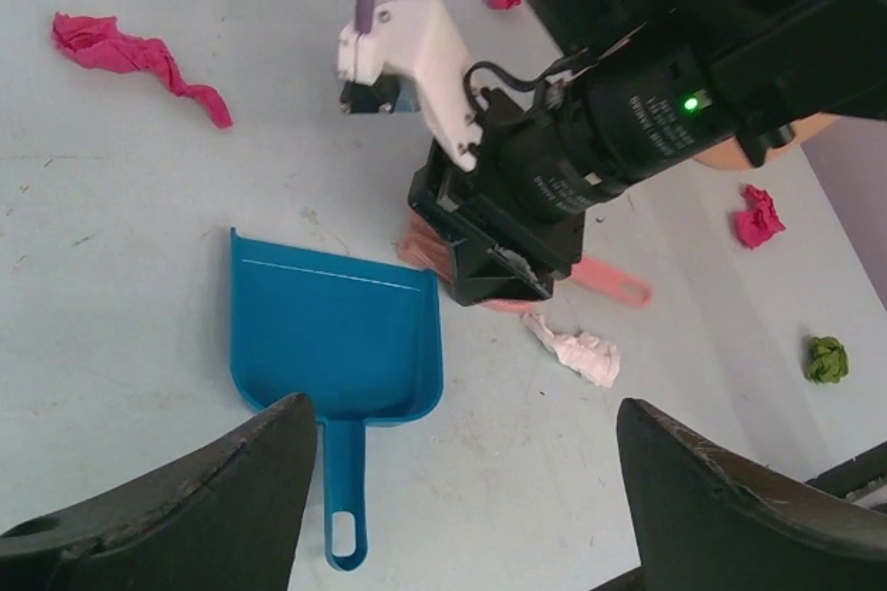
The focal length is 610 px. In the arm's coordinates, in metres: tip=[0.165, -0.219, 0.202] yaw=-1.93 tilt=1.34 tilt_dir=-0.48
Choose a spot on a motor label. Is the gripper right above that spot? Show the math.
Motor label: at (653, 121)
Going straight down, the gripper lands at: (286, 523)
Error right in the image ≈ 0.085 m
Error up in the image ≈ 0.137 m
Image right, in the arm's axes = (cos(yaw), sin(yaw)) = (cos(-1.93), sin(-1.93)) = (-0.352, -0.936)
Image up, in the arm's axes = (-sin(yaw), cos(yaw)) = (0.936, -0.352)
Move = error right × image right + error up × image up = 0.085 × (-0.352, -0.936) + 0.137 × (0.936, -0.352) = (0.098, -0.128) m
New position = tip + move = (0.165, -0.219) + (0.098, -0.128) = (0.263, -0.347) m
Length of the move = √(0.098² + (-0.128)²) = 0.161 m
Lined up (within 0.02 m)? 0.161 ≥ 0.02, so no
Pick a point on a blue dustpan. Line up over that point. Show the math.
Blue dustpan: at (340, 341)
Going straight down, the gripper lands at: (286, 523)
Error right in the image ≈ 0.017 m
Error up in the image ≈ 0.103 m
Image right, in the arm's axes = (cos(yaw), sin(yaw)) = (cos(-1.93), sin(-1.93)) = (-0.352, -0.936)
Image up, in the arm's axes = (-sin(yaw), cos(yaw)) = (0.936, -0.352)
Move = error right × image right + error up × image up = 0.017 × (-0.352, -0.936) + 0.103 × (0.936, -0.352) = (0.090, -0.052) m
New position = tip + move = (0.165, -0.219) + (0.090, -0.052) = (0.255, -0.271) m
Length of the move = √(0.090² + (-0.052)²) = 0.104 m
Lined up before moving (within 0.02 m)? 0.104 ≥ 0.02, so no
